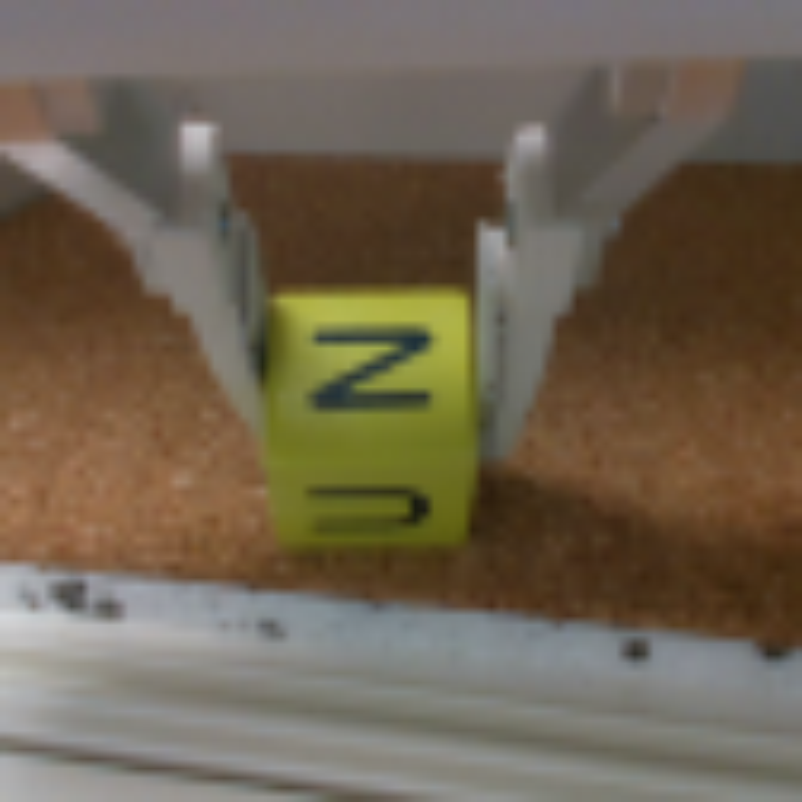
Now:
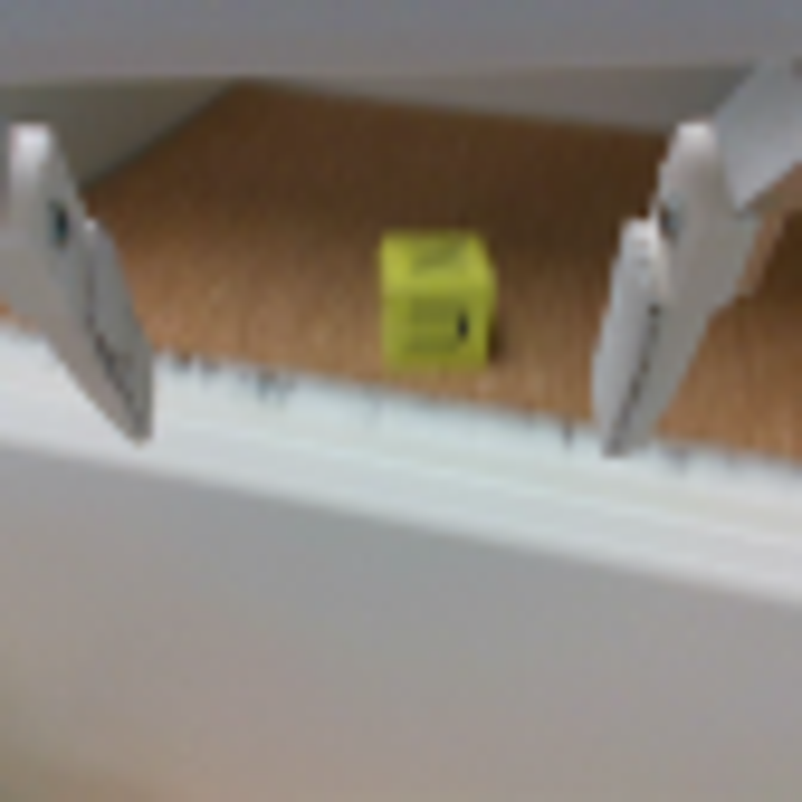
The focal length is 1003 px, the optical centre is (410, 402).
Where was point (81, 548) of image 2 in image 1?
out of view
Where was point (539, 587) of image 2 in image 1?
out of view
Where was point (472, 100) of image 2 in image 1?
[420, 139]
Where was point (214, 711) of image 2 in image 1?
out of view
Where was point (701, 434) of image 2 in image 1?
out of view
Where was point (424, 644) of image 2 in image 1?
out of view
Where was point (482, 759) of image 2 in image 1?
out of view
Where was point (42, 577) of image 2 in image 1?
out of view
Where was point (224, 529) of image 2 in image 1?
out of view
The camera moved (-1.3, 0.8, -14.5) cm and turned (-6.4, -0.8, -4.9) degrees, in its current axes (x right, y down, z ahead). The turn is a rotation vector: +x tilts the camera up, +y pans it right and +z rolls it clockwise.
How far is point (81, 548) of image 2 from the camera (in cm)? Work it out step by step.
Match in image 1: out of view, so can't triangulate
Depth by eye ~ 33.8 cm
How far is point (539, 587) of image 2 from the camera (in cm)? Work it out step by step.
Match in image 1: out of view, so can't triangulate
Depth by eye ~ 29.8 cm
